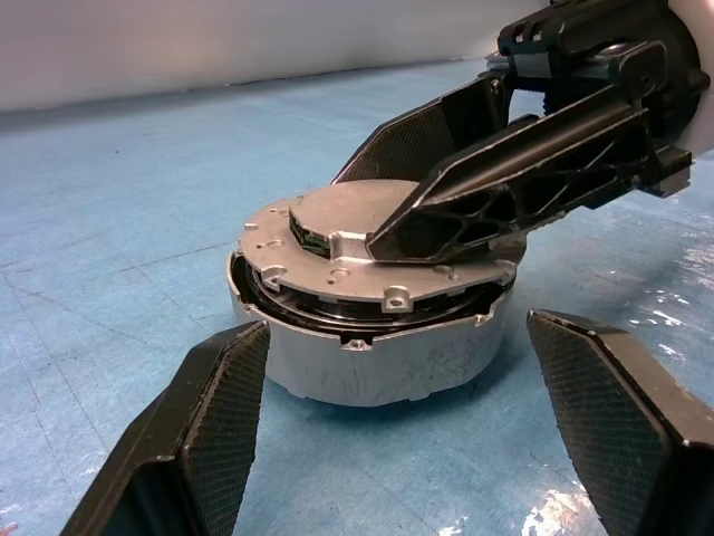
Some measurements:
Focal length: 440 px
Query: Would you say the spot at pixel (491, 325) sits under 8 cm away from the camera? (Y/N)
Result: N
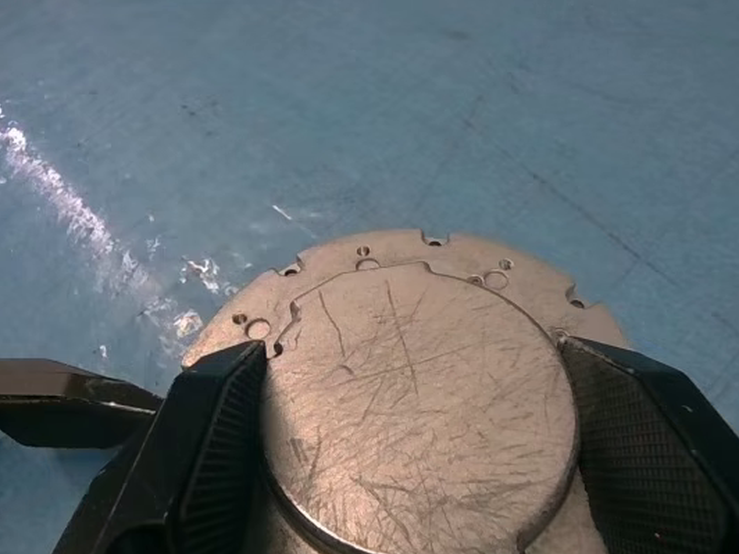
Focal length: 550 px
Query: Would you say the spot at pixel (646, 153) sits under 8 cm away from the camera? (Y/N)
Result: N
